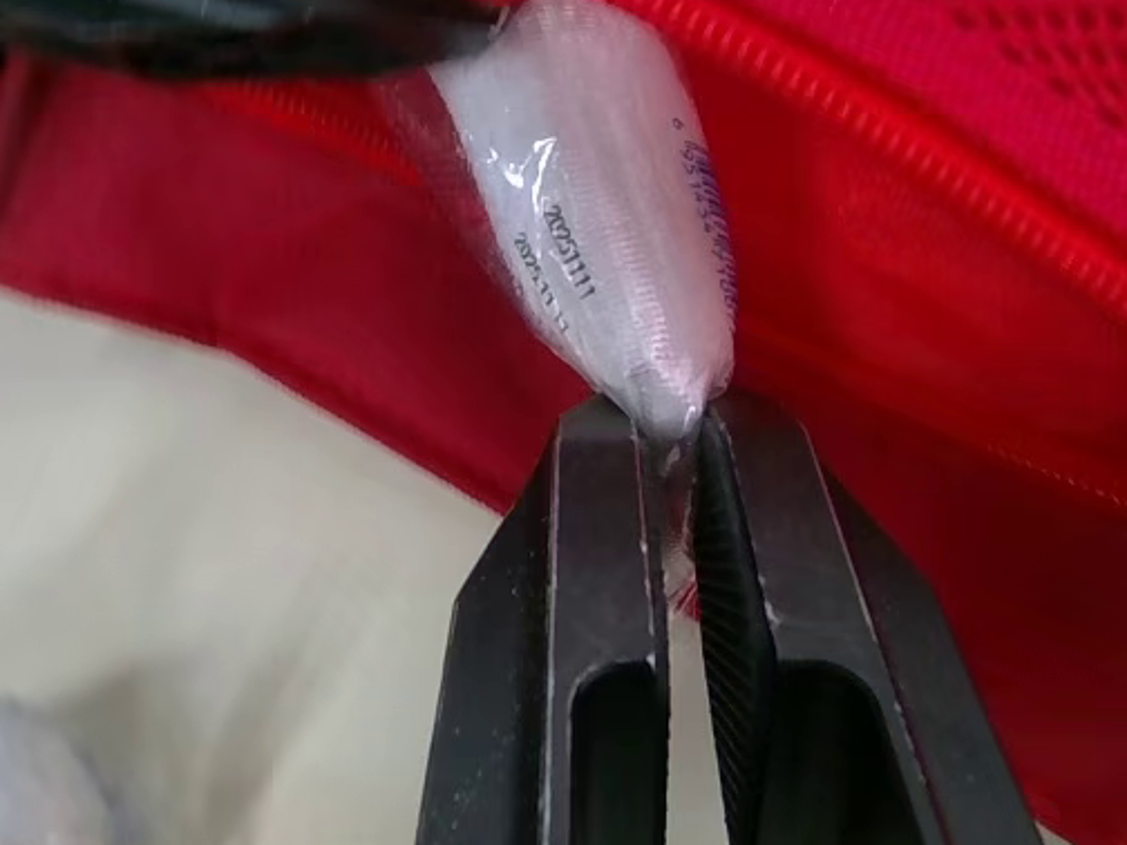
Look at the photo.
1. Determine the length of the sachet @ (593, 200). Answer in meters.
Approximately 0.041 meters.
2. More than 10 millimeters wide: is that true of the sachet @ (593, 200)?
Yes.
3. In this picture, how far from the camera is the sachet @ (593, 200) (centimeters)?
Approximately 8.2 centimeters.
